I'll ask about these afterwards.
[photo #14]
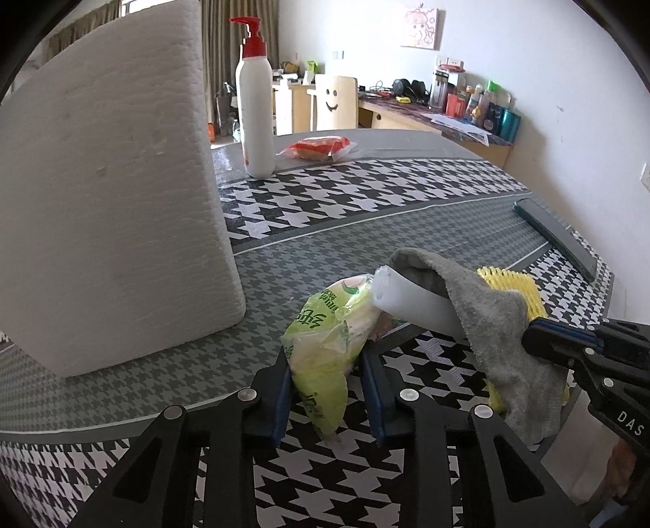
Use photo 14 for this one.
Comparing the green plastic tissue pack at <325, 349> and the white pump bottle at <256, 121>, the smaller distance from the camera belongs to the green plastic tissue pack.
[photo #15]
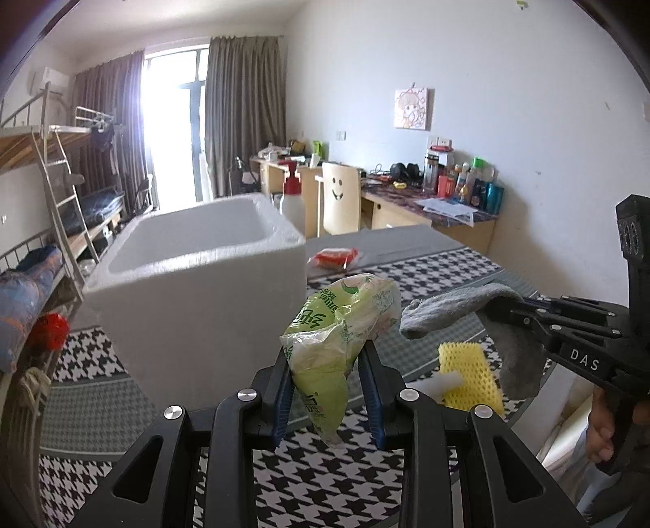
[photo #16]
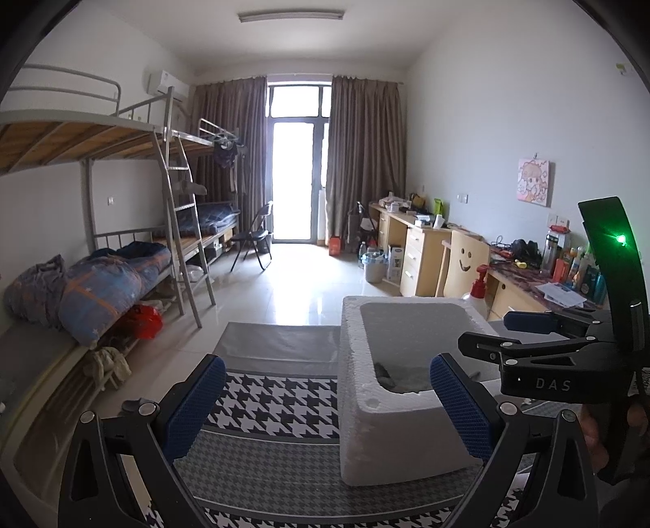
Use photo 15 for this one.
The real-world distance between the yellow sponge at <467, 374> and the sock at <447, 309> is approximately 14 cm.
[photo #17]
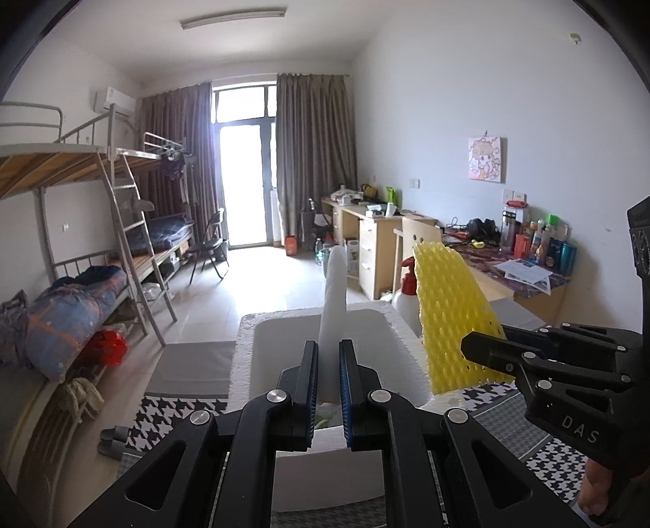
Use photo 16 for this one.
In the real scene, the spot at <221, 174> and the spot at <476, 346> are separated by 390 cm, point to point.
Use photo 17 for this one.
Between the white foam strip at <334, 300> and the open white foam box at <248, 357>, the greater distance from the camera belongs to the open white foam box.
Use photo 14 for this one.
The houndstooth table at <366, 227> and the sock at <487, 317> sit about 13 cm from each other.
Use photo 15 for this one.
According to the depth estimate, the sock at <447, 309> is 17 cm from the camera.
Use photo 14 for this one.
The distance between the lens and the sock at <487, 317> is 10 cm.
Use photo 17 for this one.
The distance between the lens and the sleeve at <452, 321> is 14 cm.
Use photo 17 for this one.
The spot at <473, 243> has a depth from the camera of 115 cm.
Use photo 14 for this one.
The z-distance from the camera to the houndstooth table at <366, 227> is 21 cm.
